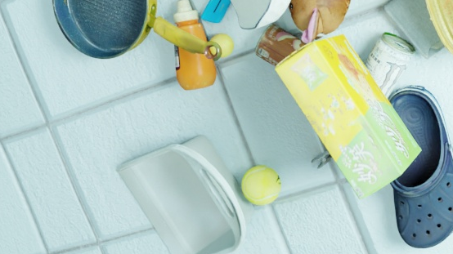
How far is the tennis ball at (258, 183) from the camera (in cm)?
123.6
